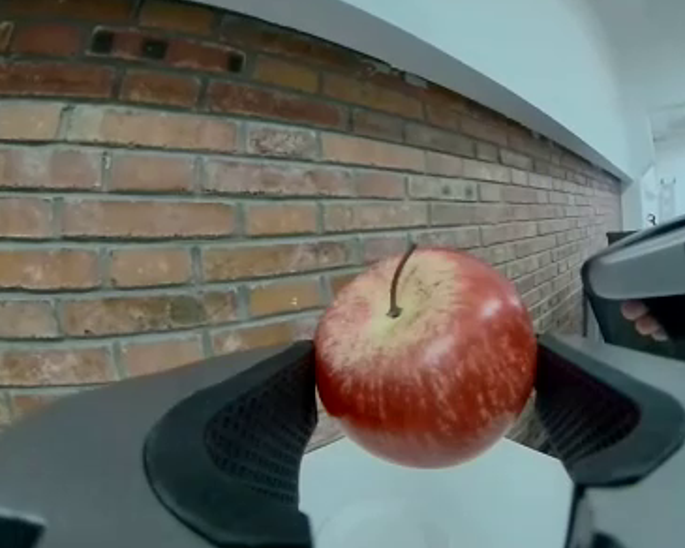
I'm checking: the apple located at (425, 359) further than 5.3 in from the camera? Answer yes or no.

no

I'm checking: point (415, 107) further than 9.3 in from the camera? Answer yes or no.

yes

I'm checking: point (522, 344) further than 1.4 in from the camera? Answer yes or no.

yes

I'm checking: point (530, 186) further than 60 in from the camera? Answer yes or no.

no

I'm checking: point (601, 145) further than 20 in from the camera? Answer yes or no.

yes

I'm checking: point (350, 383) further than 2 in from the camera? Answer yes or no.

yes

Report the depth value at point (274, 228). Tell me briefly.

I'd estimate 16.6 in.

